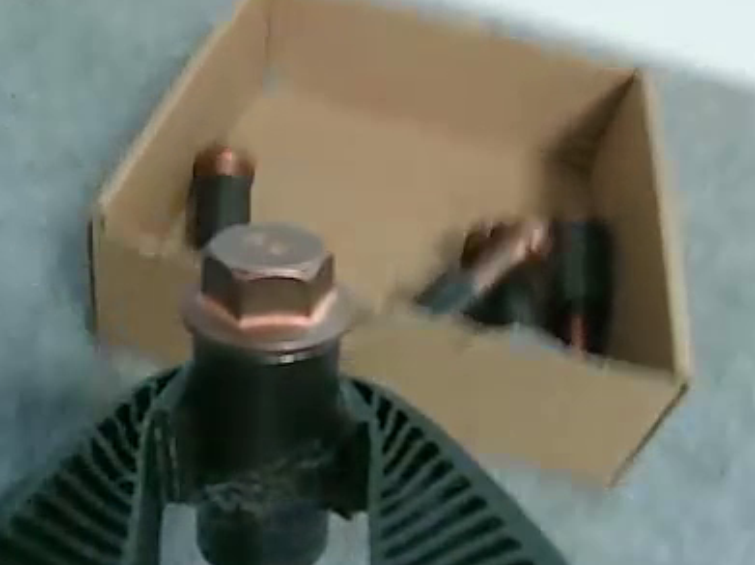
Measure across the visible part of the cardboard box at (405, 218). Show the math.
True span ≈ 15.4 cm
Endpoints: (137, 138), (682, 302)
Span in the image = sqrt((682 - 137)^2 + (302 - 138)^2) = 569 px
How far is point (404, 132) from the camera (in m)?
0.35
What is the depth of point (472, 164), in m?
0.35
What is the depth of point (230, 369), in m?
0.10
